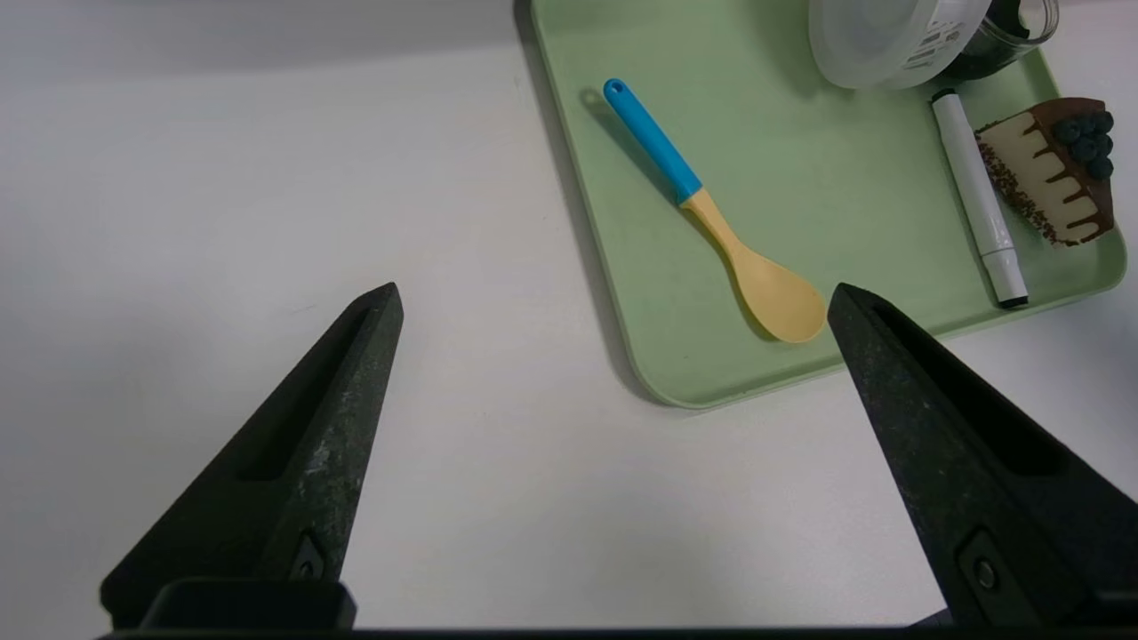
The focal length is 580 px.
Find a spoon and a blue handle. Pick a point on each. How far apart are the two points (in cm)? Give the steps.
Spoon: at (780, 296), depth ≈ 32.6 cm
Blue handle: at (629, 109), depth ≈ 31.5 cm
Difference across the image ≈ 13.4 cm
Depth difference = 32.6 − 31.5 = 1.1 cm
Distance = √(difference across the image² + depth difference²) = √(13.4² + 1.1²) = 13.4 cm
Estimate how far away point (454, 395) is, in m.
0.279
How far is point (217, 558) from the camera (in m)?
0.064
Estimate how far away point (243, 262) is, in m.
0.269
